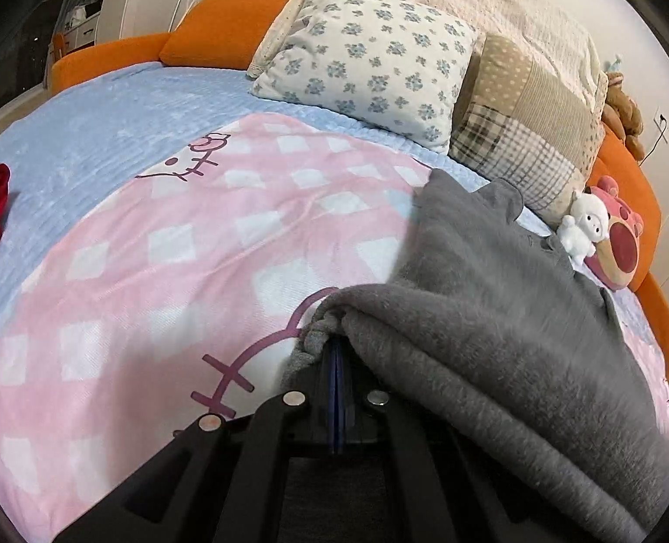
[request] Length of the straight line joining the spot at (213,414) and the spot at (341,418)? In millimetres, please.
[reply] 40 mm
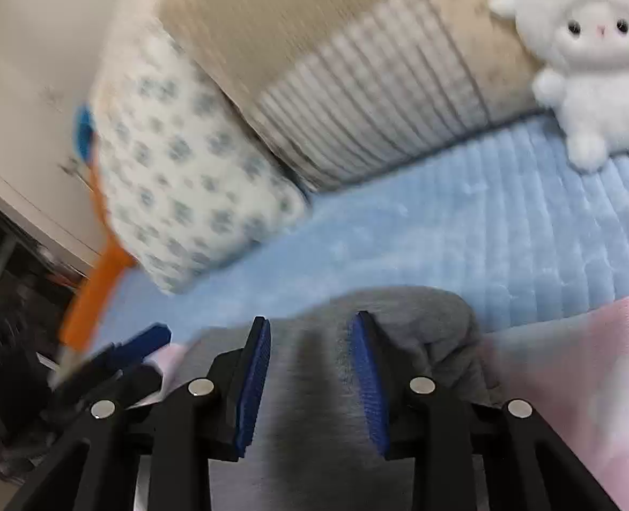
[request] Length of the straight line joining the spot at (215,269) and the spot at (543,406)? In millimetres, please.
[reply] 465 mm
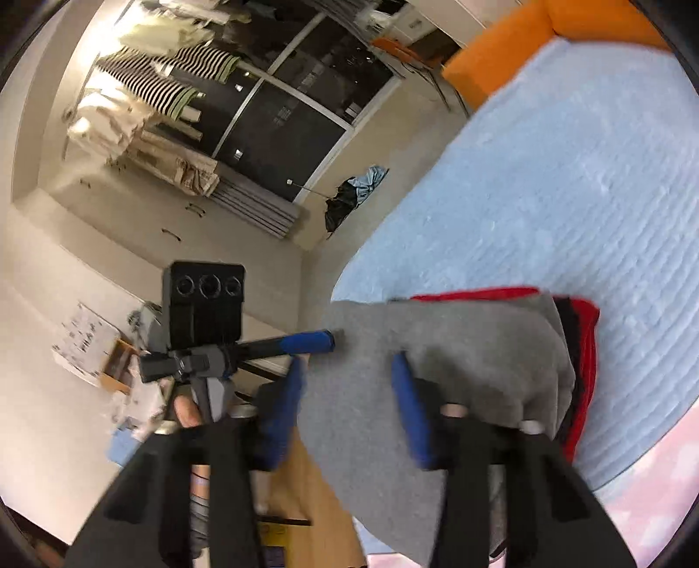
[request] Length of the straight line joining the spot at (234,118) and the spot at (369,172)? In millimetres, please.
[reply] 1367 mm
